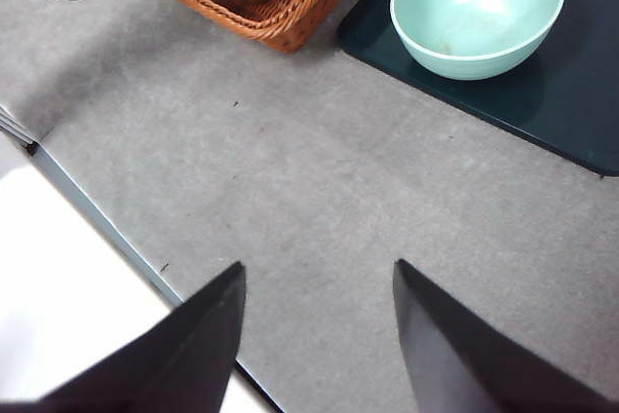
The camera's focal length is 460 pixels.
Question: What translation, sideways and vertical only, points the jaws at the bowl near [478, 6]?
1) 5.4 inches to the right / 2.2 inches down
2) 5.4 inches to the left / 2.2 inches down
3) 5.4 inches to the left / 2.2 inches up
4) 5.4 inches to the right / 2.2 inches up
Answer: 4

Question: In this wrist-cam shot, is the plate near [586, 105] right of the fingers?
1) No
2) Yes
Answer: 2

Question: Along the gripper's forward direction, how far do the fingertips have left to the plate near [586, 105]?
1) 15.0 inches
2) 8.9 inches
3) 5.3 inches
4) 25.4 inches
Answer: 2

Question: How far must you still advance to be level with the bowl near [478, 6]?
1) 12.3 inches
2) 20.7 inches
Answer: 1

